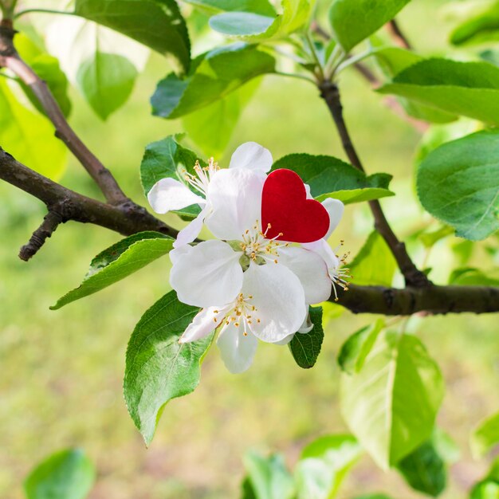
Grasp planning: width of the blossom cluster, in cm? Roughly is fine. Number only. 6
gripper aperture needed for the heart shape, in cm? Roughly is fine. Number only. 2
